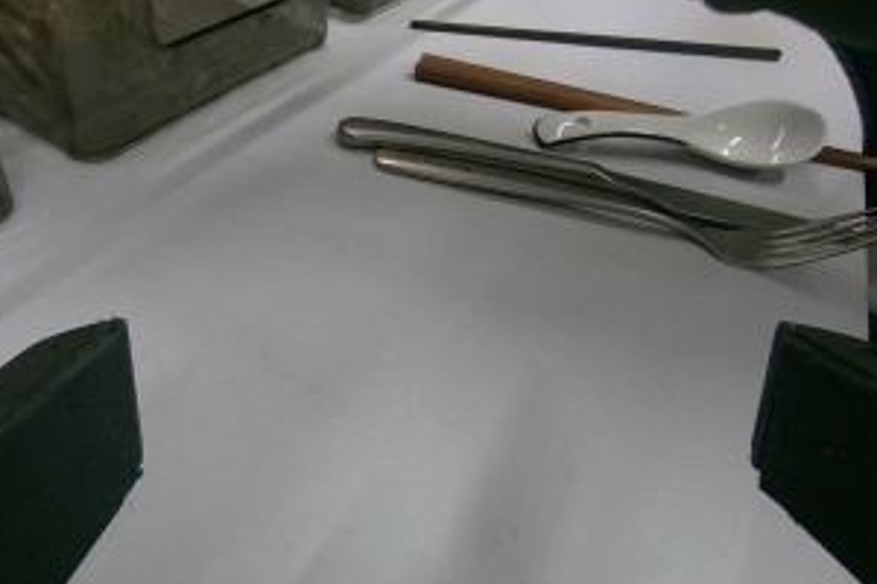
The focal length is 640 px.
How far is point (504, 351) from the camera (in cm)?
19.5
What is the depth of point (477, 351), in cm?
19.4
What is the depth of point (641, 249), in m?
0.242
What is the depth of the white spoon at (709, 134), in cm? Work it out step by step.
True size ≈ 13.4 cm
Endpoints: (533, 134), (825, 134)
Apparent size = 825 − 533 = 292 px
Depth = focal length × true size / apparent size = 640 × 13.4 / 292 = 29.4 cm
